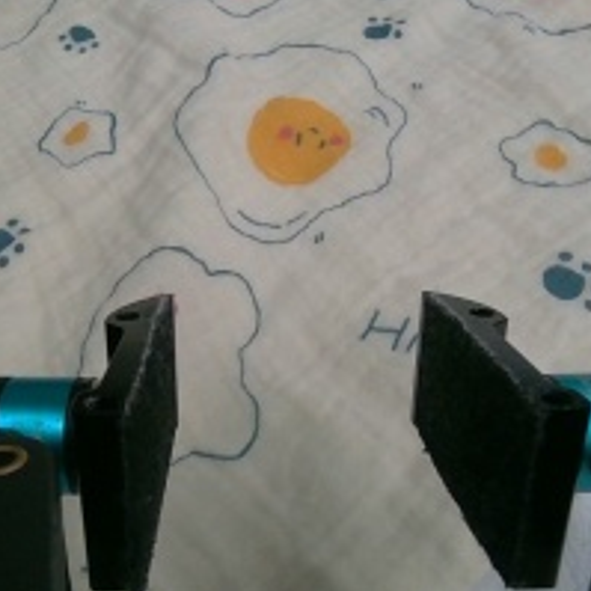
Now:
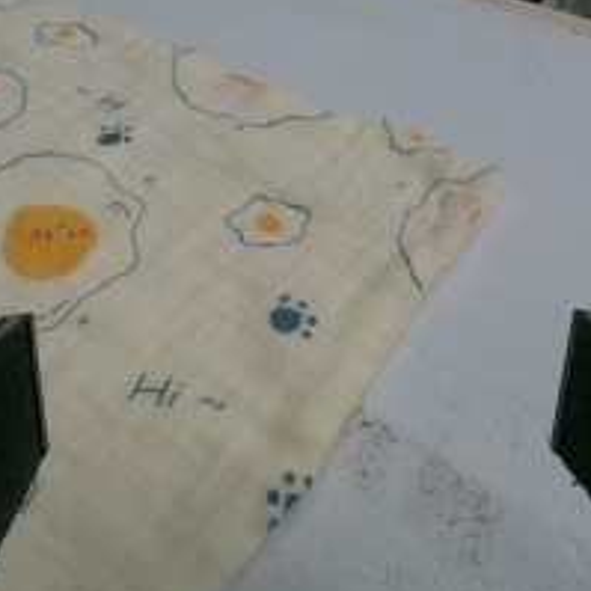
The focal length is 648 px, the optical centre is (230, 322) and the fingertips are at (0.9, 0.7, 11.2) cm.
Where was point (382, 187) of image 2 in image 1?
out of view
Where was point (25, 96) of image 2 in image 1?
out of view
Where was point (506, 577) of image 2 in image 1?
out of view
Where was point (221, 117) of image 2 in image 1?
[508, 16]
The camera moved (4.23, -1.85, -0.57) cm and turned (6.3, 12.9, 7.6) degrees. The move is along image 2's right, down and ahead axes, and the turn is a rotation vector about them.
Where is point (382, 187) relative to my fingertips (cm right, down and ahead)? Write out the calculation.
Same point in image 1: out of view, so can't triangulate
Estimated depth ≈ 24.8 cm
Right of the camera = (x - centre x) · depth / focal length = (382 - 230) · 24.8 / 648 = 5.8 cm
Down from the camera = (y - centre y) · depth / focal length = (187 - 322) · 24.8 / 648 = -5.2 cm
From the fingertips = (right, down, depth) - fingertips = (5.8, -5.2, 24.8) - (0.9, 0.7, 11.2) = (4.9, -5.9, 13.6) cm
Would closing now pinch that exact spot? no
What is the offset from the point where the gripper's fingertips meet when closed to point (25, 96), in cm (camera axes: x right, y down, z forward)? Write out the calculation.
Same point in image 1: out of view, so can't triangulate
Estimated depth ≈ 28.8 cm
Right of the camera = (x - centre x) · depth / focal length = (25 - 230) · 28.8 / 648 = -9.1 cm
Down from the camera = (y - centre y) · depth / focal length = (96 - 322) · 28.8 / 648 = -10.0 cm
From the fingertips = (right, down, depth) - fingertips = (-9.1, -10.0, 28.8) - (0.9, 0.7, 11.2) = (-10.0, -10.7, 17.6) cm
Would closing now pinch that exact spot? no
